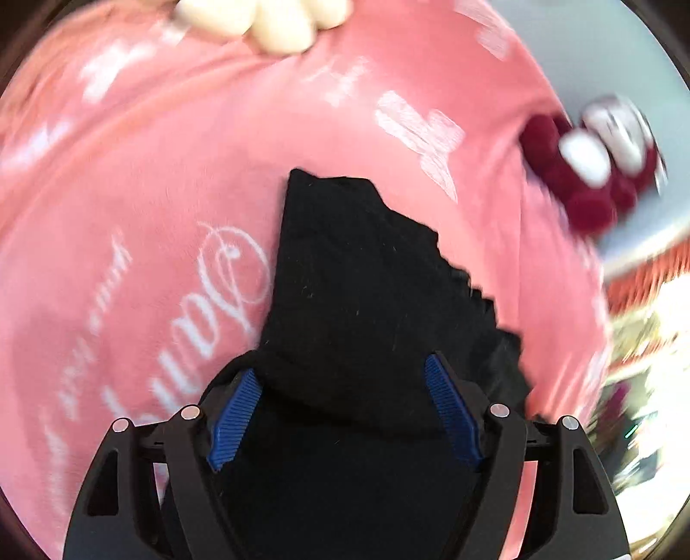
Would the point at [431, 278] be farther from the viewpoint than the point at [186, 419]? Return JSON.
Answer:
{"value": true}
How much farther from the viewer is the point at [459, 183] than the point at [310, 428] (cm)? Return JSON.
Answer:
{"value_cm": 37.4}
I need to know which of the point at [362, 285] and the point at [383, 151] is farther from the camera. Return JSON.
Answer:
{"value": "point at [383, 151]"}
What's the camera depth reading for the point at [174, 425] (cm)? Return JSON.
Answer:
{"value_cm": 6.1}
